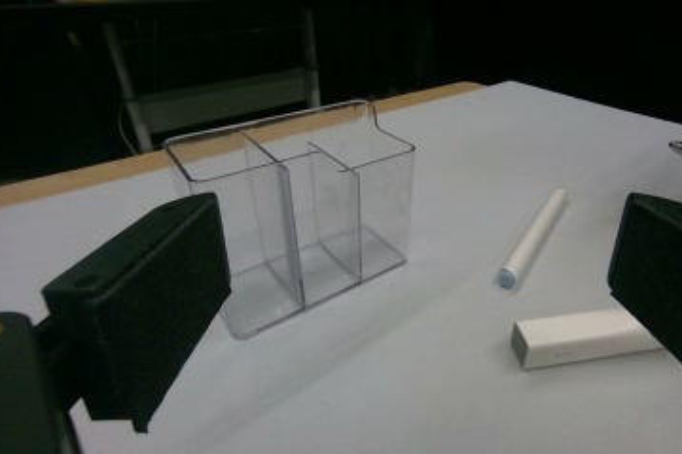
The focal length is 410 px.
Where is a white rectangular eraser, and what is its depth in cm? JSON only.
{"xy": [573, 337], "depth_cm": 21.4}
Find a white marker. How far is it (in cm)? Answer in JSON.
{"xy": [540, 227], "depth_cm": 31.6}
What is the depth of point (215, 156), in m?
0.234
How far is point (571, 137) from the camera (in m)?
0.497
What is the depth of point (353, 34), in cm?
245.2
